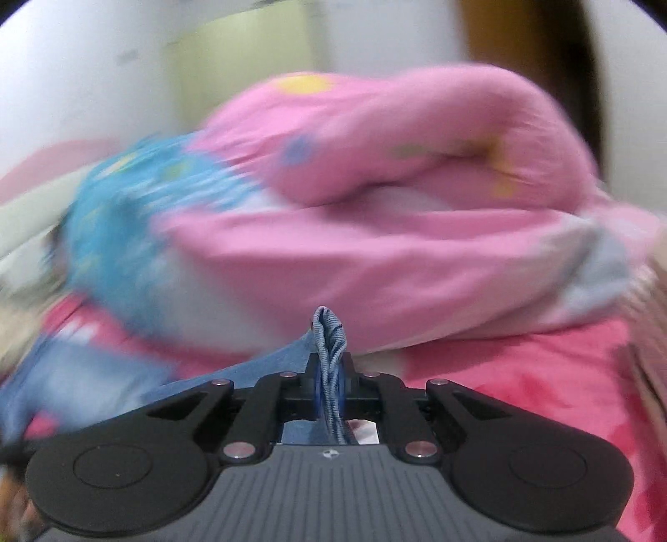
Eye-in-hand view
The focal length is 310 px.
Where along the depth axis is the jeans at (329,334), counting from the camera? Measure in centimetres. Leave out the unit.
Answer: 14
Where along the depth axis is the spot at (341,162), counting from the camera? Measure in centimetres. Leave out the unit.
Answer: 36
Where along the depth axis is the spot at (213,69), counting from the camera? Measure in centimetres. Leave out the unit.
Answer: 154
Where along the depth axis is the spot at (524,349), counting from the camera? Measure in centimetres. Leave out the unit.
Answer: 31
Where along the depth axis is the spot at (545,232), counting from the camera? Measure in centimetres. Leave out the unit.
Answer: 26
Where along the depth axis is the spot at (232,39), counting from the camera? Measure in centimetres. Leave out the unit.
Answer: 142
